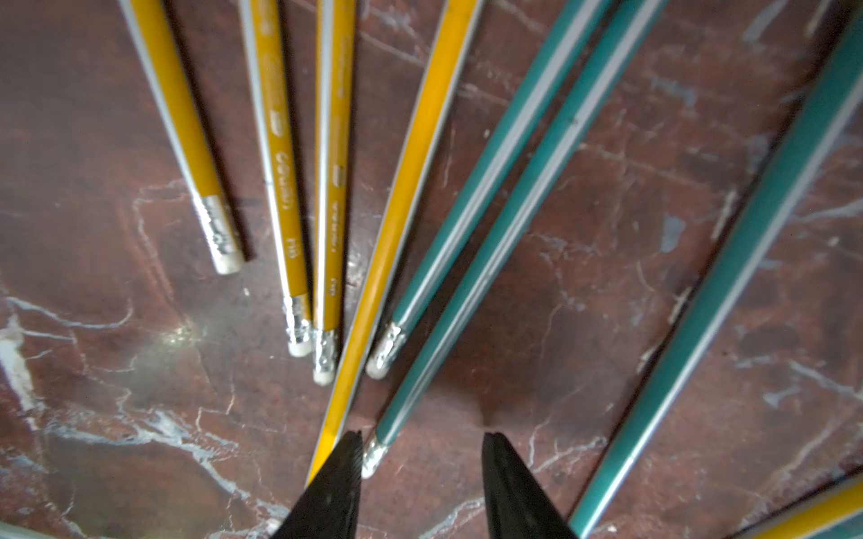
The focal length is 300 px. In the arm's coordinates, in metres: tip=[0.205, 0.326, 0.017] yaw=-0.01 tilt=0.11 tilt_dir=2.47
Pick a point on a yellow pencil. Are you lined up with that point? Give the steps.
Yellow pencil: pixel (398, 210)
Going straight down, the gripper lands at: (426, 418)
Offset right in the picture ≈ -0.007 m
Offset up in the picture ≈ 0.068 m
Picture right, in the arm's axes = (cos(yaw), sin(yaw)) = (cos(-0.01), sin(-0.01)) = (1.000, -0.010)
Picture up, in the arm's axes = (-sin(yaw), cos(yaw)) = (0.010, 1.000)
Move = offset right * picture right + offset up * picture up = -0.007 * (1.000, -0.010) + 0.068 * (0.010, 1.000) = (-0.006, 0.068) m
Target = tip + move = (0.205, 0.326) + (-0.006, 0.068) = (0.199, 0.394) m
Distance to move = sqrt((-0.006)^2 + 0.068^2) = 0.068 m
Lined up (within 0.02 m)? 0.068 >= 0.02, so no
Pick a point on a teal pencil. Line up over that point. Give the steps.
Teal pencil: pixel (484, 284)
Going straight down, the gripper lands at: (426, 418)
Offset right in the picture ≈ 0.016 m
Offset up in the picture ≈ 0.049 m
Picture right, in the arm's axes = (cos(yaw), sin(yaw)) = (cos(-0.01), sin(-0.01)) = (1.000, -0.010)
Picture up, in the arm's axes = (-sin(yaw), cos(yaw)) = (0.010, 1.000)
Move = offset right * picture right + offset up * picture up = 0.016 * (1.000, -0.010) + 0.049 * (0.010, 1.000) = (0.016, 0.049) m
Target = tip + move = (0.205, 0.326) + (0.016, 0.049) = (0.221, 0.375) m
Distance to move = sqrt(0.016^2 + 0.049^2) = 0.052 m
Already lined up (within 0.02 m)? 0.052 >= 0.02, so no
